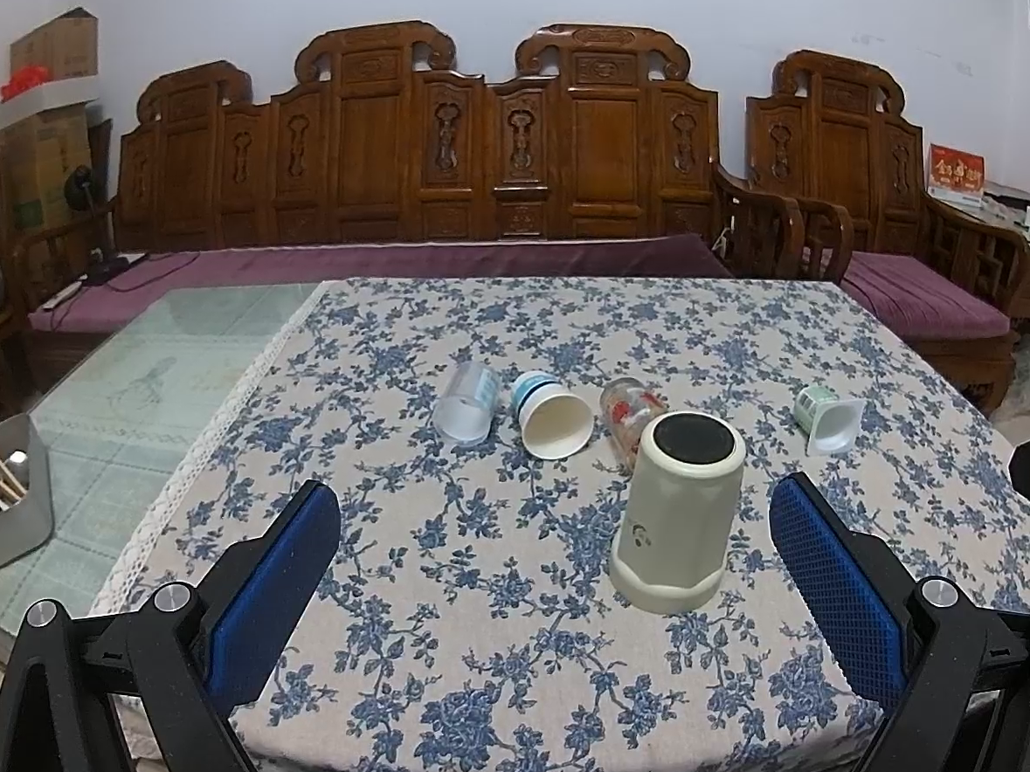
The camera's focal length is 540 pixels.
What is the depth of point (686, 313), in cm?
83.3
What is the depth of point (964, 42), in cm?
139.0
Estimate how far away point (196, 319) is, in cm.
79.5
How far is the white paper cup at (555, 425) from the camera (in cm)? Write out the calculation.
Actual size ≈ 9.1 cm
Opposite edges: (511, 389), (582, 447)
Size in the image = √((582 - 511)² + (447 - 389)²) = 92 px
Depth = focal length × actual size / size in the image = 540 × 9.1 / 92 = 53.4 cm
